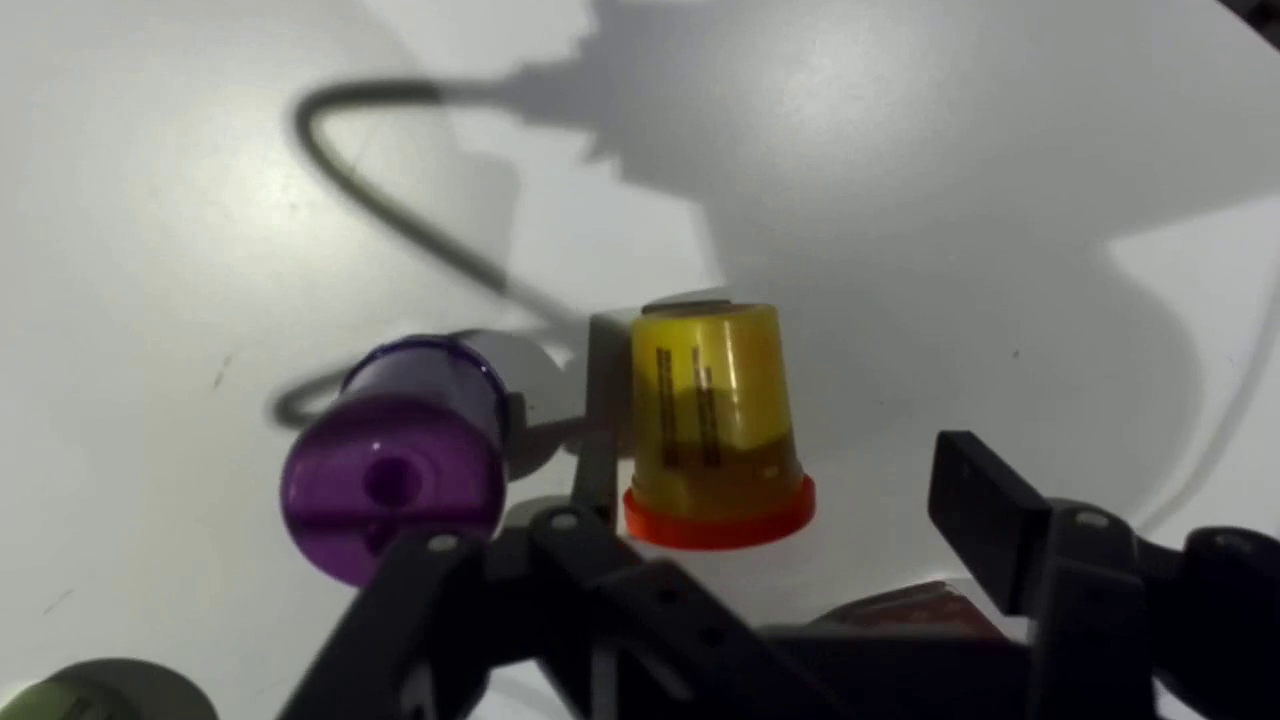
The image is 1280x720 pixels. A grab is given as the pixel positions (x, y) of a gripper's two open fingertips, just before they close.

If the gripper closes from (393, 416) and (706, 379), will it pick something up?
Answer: No

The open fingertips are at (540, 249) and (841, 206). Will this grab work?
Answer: No

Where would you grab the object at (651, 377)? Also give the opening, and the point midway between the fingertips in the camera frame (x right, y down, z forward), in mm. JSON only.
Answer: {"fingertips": [[584, 419], [820, 390]], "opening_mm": 64, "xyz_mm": [16, 10, 193]}

